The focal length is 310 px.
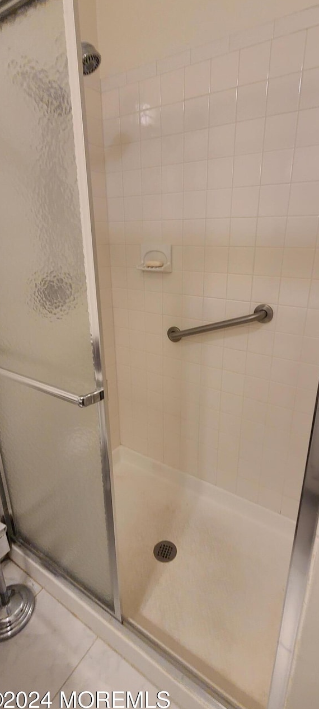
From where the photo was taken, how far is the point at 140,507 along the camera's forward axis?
63.8 inches

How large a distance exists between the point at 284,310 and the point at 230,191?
498 millimetres

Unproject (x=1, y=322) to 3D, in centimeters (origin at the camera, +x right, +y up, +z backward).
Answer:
(-49, 10, -97)

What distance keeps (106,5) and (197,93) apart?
625 millimetres

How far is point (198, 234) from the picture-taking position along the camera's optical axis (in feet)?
4.17

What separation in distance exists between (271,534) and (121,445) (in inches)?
36.8

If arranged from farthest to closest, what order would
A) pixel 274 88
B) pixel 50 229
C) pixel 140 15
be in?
pixel 140 15 → pixel 274 88 → pixel 50 229

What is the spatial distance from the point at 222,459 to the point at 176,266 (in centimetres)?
95

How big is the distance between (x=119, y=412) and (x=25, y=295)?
45.2 inches

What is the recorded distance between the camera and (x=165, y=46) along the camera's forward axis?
1127 mm

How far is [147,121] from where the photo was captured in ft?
4.11

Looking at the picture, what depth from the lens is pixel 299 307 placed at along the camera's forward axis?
1.14 m

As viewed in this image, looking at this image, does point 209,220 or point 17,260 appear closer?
point 17,260

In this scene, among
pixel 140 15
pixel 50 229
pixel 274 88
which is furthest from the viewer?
pixel 140 15

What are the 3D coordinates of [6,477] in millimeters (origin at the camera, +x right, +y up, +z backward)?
(-607, -484, -1272)

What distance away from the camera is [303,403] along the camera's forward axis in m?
1.24

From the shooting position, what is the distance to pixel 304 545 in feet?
1.66

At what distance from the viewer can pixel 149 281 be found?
1477 mm

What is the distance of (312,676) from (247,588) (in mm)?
800

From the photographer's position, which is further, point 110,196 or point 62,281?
point 110,196

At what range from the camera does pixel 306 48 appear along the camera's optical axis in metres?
0.89

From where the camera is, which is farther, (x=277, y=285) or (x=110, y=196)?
(x=110, y=196)

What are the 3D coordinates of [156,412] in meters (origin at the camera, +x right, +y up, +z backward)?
(-0.01, -0.31, -1.70)
